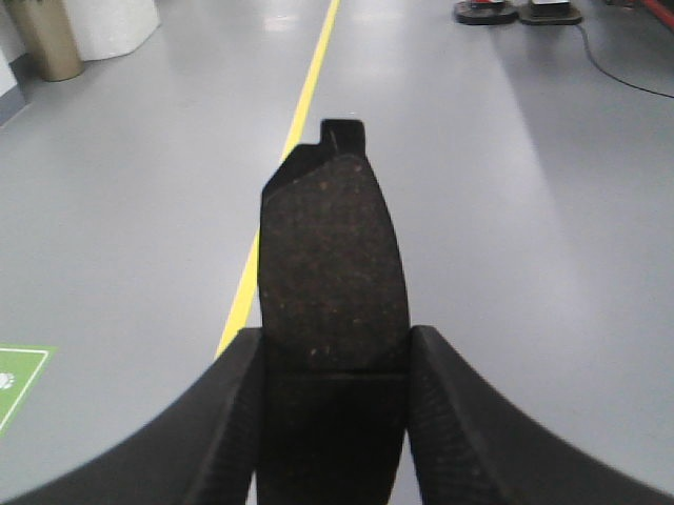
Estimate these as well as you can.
For the spot at pixel (591, 423) and the spot at pixel (184, 263), which is farther from the camera?
the spot at pixel (184, 263)
Depth ordering question: the spot at pixel (649, 169) in front of the spot at pixel (569, 117) relative to the camera?
yes
I want to know how far the spot at pixel (45, 396) is from the camera. Roughly is fine.
1.3 m
